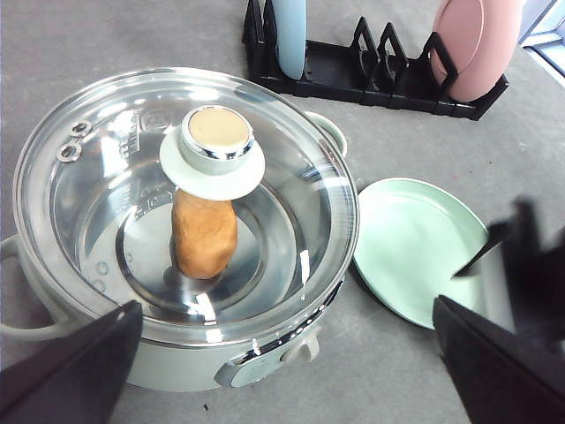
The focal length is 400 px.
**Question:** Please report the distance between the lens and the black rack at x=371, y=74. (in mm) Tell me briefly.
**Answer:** About 612 mm.

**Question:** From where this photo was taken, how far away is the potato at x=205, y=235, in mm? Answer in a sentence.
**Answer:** It's 319 mm away.

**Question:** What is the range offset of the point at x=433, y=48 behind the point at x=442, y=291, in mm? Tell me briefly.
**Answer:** Roughly 191 mm farther from the camera.

